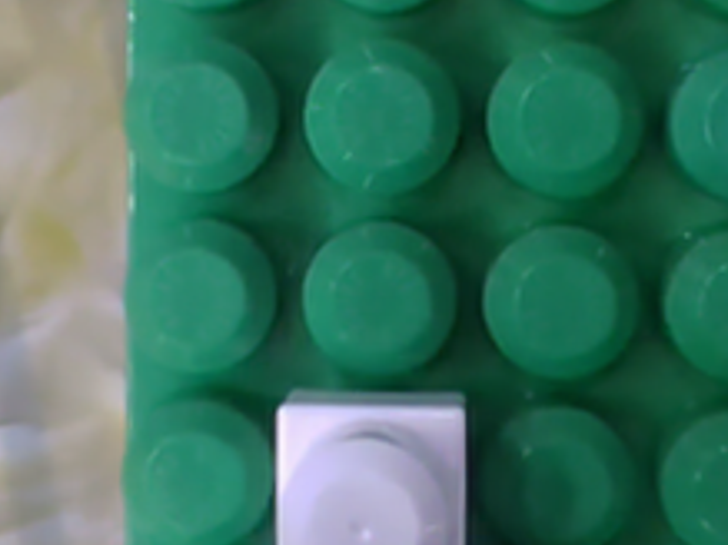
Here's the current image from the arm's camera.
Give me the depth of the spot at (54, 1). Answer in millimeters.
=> 320mm, roughly.
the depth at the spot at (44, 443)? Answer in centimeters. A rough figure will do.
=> 33cm.
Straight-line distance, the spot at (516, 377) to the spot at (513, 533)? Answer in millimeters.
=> Just about 27mm.
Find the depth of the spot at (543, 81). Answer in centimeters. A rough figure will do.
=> The camera is 25cm from the spot at (543, 81).
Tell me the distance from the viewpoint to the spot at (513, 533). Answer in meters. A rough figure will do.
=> About 0.26m.
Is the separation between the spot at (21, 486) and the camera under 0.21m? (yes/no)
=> no
